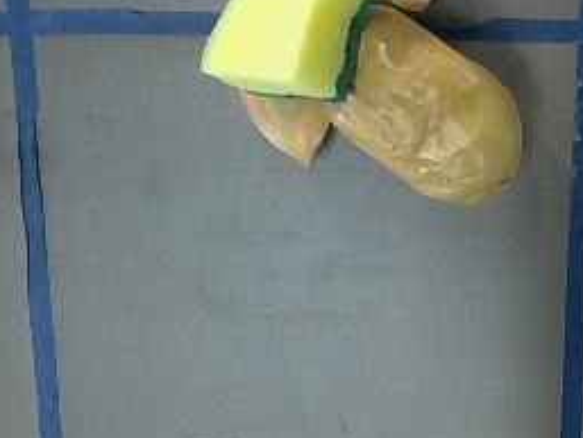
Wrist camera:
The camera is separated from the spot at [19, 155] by 48 cm.
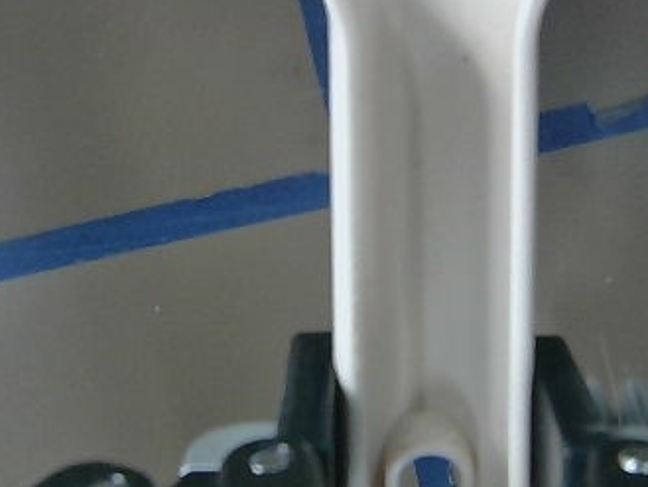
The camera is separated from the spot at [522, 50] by 14 cm.
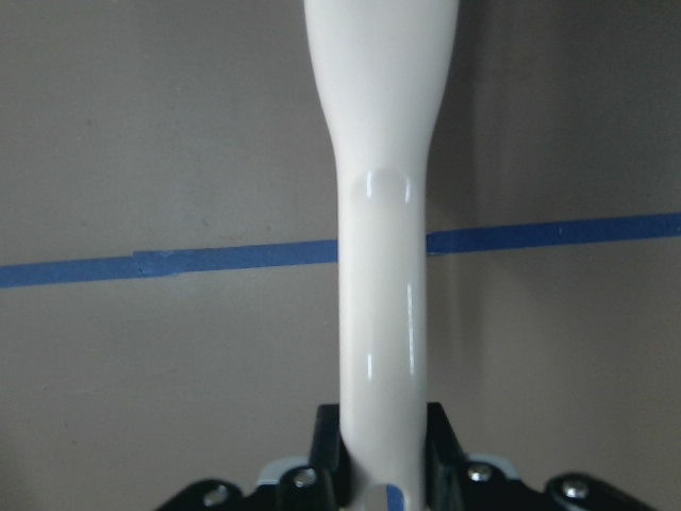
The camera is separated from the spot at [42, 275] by 21 cm.
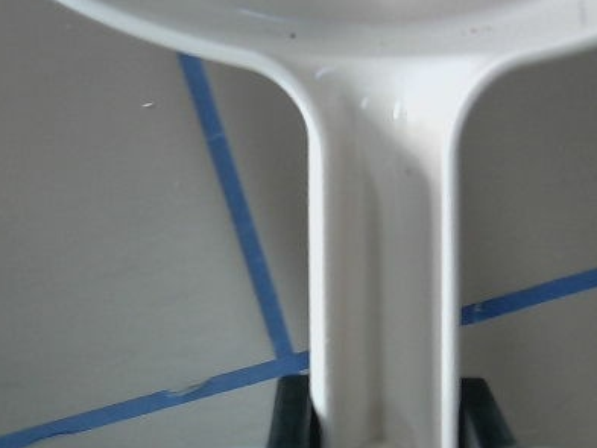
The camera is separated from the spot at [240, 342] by 35 cm.
